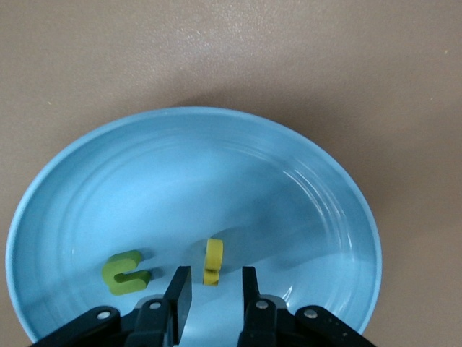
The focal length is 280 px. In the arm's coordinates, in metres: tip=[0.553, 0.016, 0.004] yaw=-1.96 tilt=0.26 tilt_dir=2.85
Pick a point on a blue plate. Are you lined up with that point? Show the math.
Blue plate: at (217, 166)
Spot straight below the gripper: (215, 277)
Gap right in the image ~ 0.004 m
Gap up in the image ~ 0.070 m
Image right, in the arm's axes = (cos(yaw), sin(yaw)) = (cos(-1.96), sin(-1.96)) = (-0.379, -0.925)
Image up, in the arm's axes = (-sin(yaw), cos(yaw)) = (0.925, -0.379)
Move = gap right * image right + gap up * image up = 0.004 * (-0.379, -0.925) + 0.070 * (0.925, -0.379) = (0.063, -0.030) m
Goal = tip + move = (0.553, 0.016) + (0.063, -0.030) = (0.616, -0.014) m
Length of the move = sqrt(0.063**2 + (-0.030)**2) = 0.070 m
Lined up (within 0.02 m)? 0.070 >= 0.02, so no
